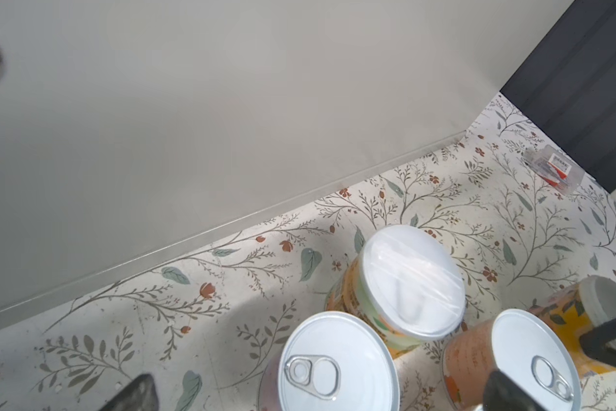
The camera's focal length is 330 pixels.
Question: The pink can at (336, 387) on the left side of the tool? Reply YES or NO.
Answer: NO

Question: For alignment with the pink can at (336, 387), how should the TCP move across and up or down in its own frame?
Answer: 1.2cm to the right and 8.5cm down

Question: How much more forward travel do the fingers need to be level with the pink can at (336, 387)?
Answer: roughly 6.3cm

